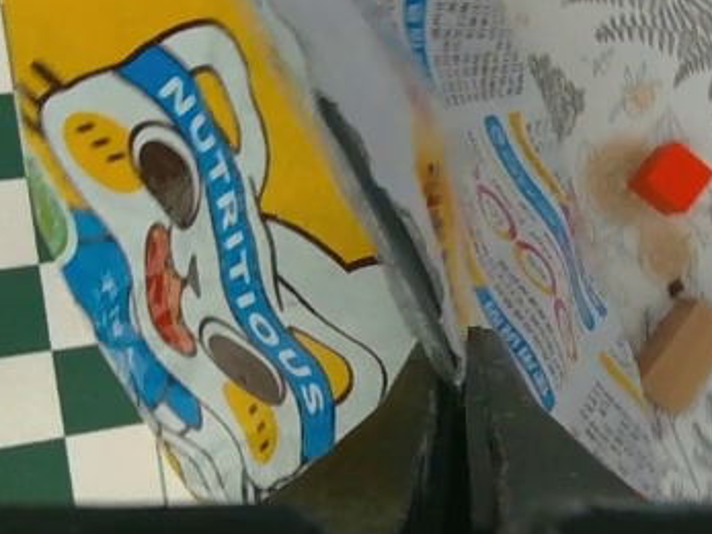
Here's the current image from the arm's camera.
What is the distance between the surface at column 99, row 19 and the surface at column 140, row 50, measured point to point? Tell me briefly. 0.5 inches
dist the surface at column 676, row 280 to the surface at column 626, row 146? Tell me briefly. roughly 2.7 inches
The surface at column 569, row 99 is how far from the surface at column 600, row 485? Answer in a sentence. They're about 13.9 inches apart.
Please tell me the depth of the surface at column 99, row 19 as seen from the camera. Answer in a sentence. Its depth is about 7.4 inches.
Depth-wise, how much farther is the surface at column 676, row 280 than the surface at column 600, row 485? Tell me briefly. Estimated 13.0 inches.
